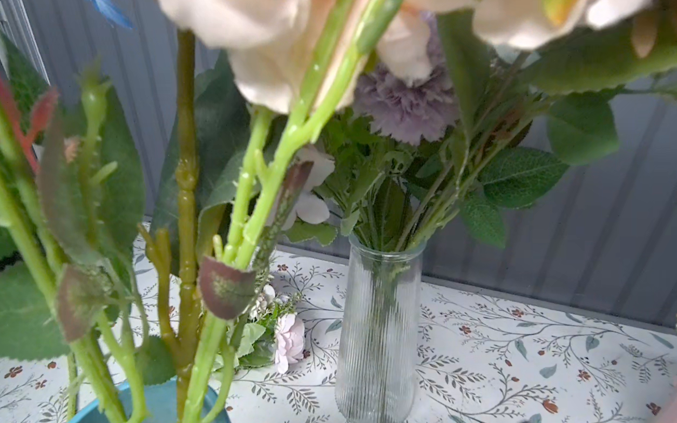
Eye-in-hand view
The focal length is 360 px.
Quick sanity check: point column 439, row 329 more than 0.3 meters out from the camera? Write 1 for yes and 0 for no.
1
